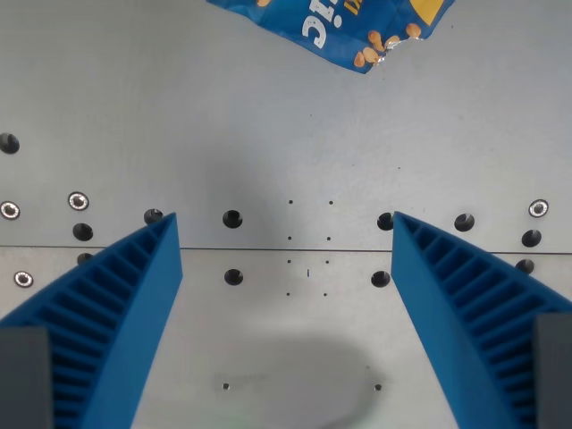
Compute the depth of the grey metal counter at x=268, y=116 in camera coordinates. Answer in centimetres.

about 45.1 cm

Quick one: depth of the blue bag at x=344, y=29? Answer in centimetres.

about 40.0 cm

Kindly provide the distance between the blue bag at x=344, y=29 and the grey metal counter at x=268, y=116. Answer in centimetres.

about 9.4 cm

Tell me how far into the scene the spot at pixel x=385, y=123 sits, measured from the camera. Answer in centimetres.

about 45.5 cm

Please report the distance between the lens and the spot at pixel x=106, y=96. Answer in centimetres.

about 44.1 cm

